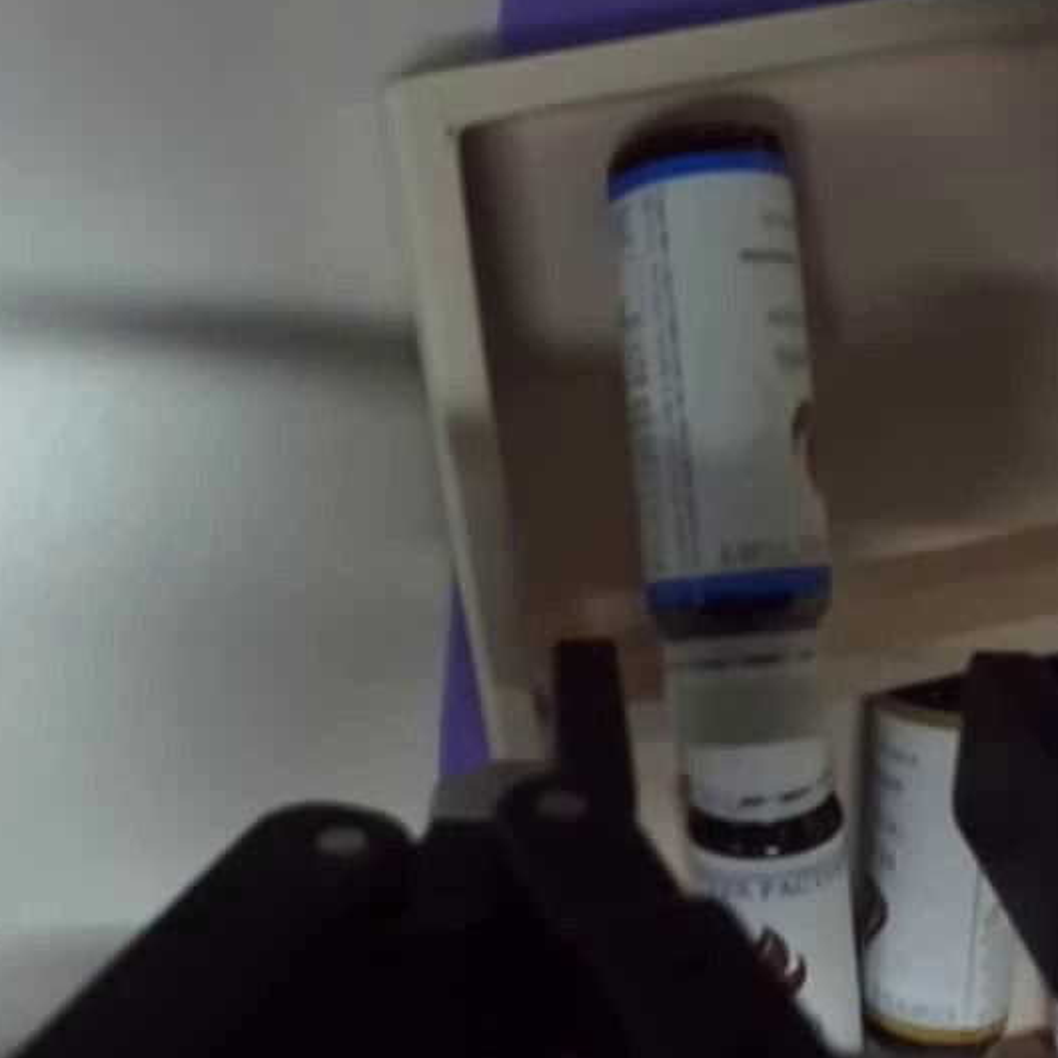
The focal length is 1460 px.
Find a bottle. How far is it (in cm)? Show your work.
Location: (701, 190)
Edge pixels: (695, 124), (741, 631)
Apparent size = √((741 - 695)² + (631 - 124)²) = 509 px
Actual size ≈ 6.9 cm
Depth = focal length · actual size / apparent size = 1460 · 6.9 / 509 = 19.8 cm
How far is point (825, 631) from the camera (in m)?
0.22
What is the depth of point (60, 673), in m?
0.21
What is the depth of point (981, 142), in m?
0.21
